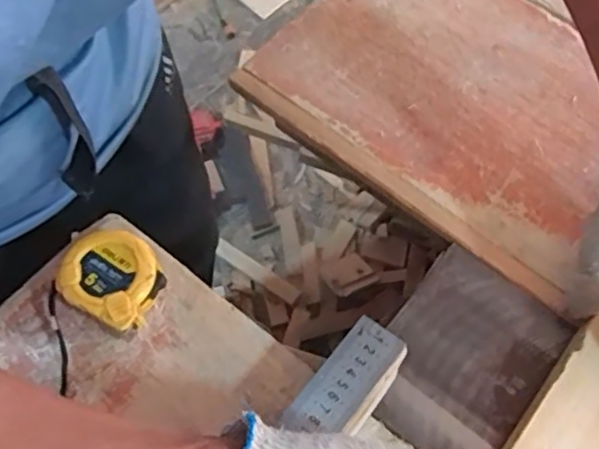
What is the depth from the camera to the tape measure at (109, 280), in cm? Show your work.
Opposite edges: (65, 252), (154, 303)
True span across the view ≈ 7.5 cm
Span in the image = √((154 - 65)² + (303 - 252)²) = 103 px
Focal length ≈ 620 px
Depth = focal length × true span / span in the image = 620 × 7.5 / 103 = 45.1 cm
